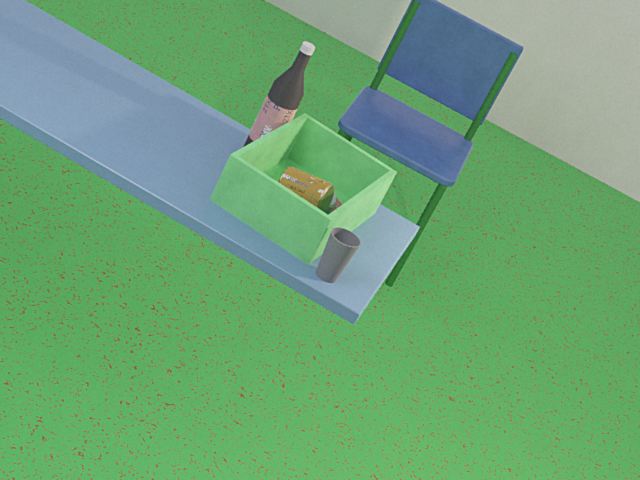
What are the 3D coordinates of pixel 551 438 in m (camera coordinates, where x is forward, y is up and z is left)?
(4.767, -0.638, -0.744)

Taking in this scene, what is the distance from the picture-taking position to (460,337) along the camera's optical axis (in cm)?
504.9

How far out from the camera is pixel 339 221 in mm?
3184

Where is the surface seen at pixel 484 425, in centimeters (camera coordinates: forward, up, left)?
(466.3, -58.3, -51.7)

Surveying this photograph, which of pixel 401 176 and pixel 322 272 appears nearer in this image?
pixel 322 272

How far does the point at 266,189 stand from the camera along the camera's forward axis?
3142mm

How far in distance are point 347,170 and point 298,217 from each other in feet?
1.212

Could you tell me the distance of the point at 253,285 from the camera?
476.5 cm

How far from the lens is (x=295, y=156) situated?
3510mm

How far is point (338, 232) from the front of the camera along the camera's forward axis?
10.261 feet

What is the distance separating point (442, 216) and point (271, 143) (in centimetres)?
249.8

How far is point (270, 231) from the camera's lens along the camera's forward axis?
317.0cm

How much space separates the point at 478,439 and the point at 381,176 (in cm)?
142.5

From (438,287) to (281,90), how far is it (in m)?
2.044

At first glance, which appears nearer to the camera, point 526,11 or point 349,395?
point 349,395

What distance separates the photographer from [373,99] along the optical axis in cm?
519.6
